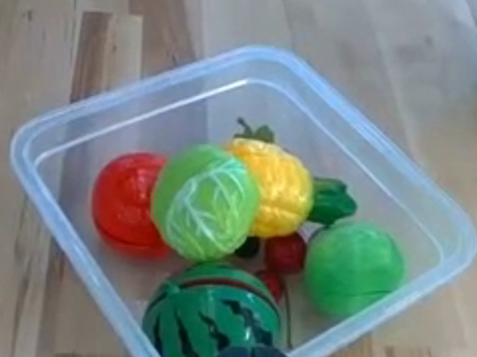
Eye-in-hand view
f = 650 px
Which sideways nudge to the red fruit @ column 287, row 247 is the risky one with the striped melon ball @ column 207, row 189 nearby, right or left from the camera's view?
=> Left.
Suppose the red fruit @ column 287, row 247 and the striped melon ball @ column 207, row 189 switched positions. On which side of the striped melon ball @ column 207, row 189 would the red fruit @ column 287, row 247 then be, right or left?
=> Left.
